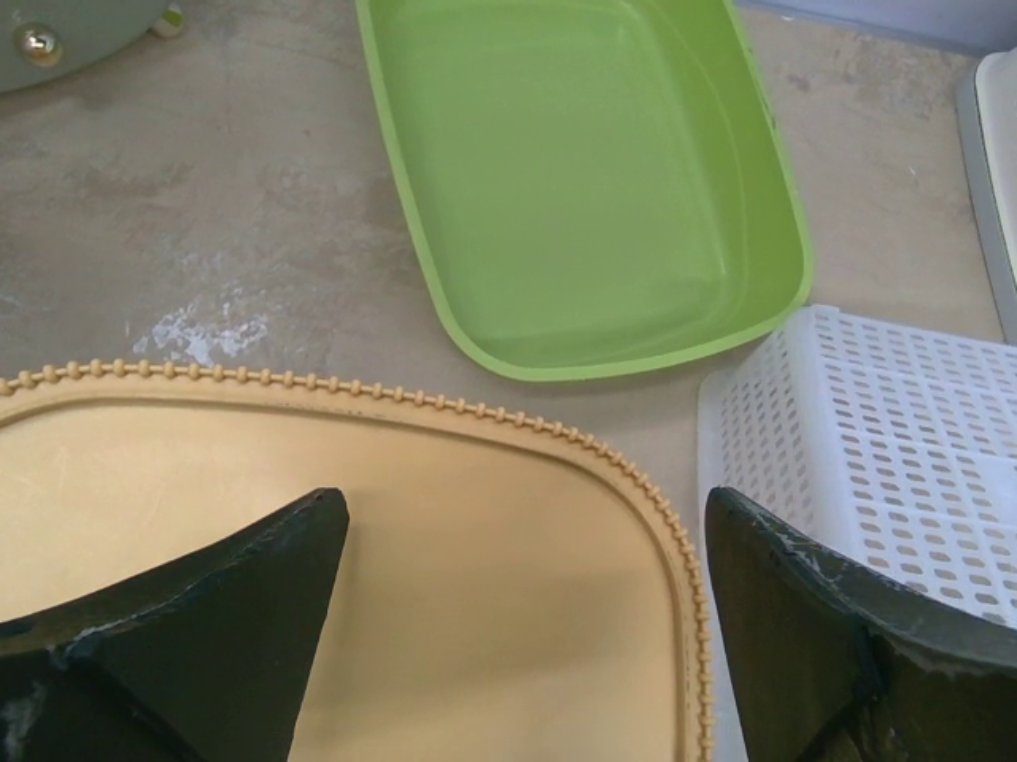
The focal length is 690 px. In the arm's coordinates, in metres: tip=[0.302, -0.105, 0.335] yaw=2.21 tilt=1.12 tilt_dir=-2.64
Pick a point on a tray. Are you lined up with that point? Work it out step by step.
Tray: at (512, 646)
Where the gripper would land, going straight down: (506, 507)
Error right in the picture: about 0.003 m
Error up in the picture: about -0.033 m
Picture right, in the arm's axes = (cos(yaw), sin(yaw)) = (cos(2.21), sin(2.21)) = (-0.597, 0.803)
Picture up, in the arm's axes = (-sin(yaw), cos(yaw)) = (-0.803, -0.597)
Move = error right * picture right + error up * picture up = 0.003 * (-0.597, 0.803) + (-0.033) * (-0.803, -0.597) = (0.025, 0.022) m
Target = tip + move = (0.302, -0.105) + (0.025, 0.022) = (0.327, -0.083) m
Length of the move = sqrt(0.025^2 + 0.022^2) = 0.033 m
Lined up (within 0.02 m)? 0.033 >= 0.02, so no
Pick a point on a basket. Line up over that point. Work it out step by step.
Basket: at (930, 445)
Where the gripper would land, going straight down: (506, 507)
Error right in the picture: about 0.248 m
Error up in the picture: about 0.046 m
Picture right, in the arm's axes = (cos(yaw), sin(yaw)) = (cos(2.21), sin(2.21)) = (-0.597, 0.803)
Picture up, in the arm's axes = (-sin(yaw), cos(yaw)) = (-0.803, -0.597)
Move = error right * picture right + error up * picture up = 0.248 * (-0.597, 0.803) + 0.046 * (-0.803, -0.597) = (-0.185, 0.172) m
Target = tip + move = (0.302, -0.105) + (-0.185, 0.172) = (0.117, 0.067) m
Length of the move = sqrt((-0.185)^2 + 0.172^2) = 0.253 m
Lined up before moving (within 0.02 m)? 0.253 >= 0.02, so no
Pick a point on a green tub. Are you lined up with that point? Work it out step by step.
Green tub: at (596, 191)
Where the gripper would land, going straight down: (506, 507)
Error right in the picture: about 0.126 m
Error up in the picture: about 0.273 m
Picture right, in the arm's axes = (cos(yaw), sin(yaw)) = (cos(2.21), sin(2.21)) = (-0.597, 0.803)
Picture up, in the arm's axes = (-sin(yaw), cos(yaw)) = (-0.803, -0.597)
Move = error right * picture right + error up * picture up = 0.126 * (-0.597, 0.803) + 0.273 * (-0.803, -0.597) = (-0.294, -0.062) m
Target = tip + move = (0.302, -0.105) + (-0.294, -0.062) = (0.008, -0.167) m
Length of the move = sqrt((-0.294)^2 + (-0.062)^2) = 0.300 m
Lined up (within 0.02 m)? 0.300 >= 0.02, so no
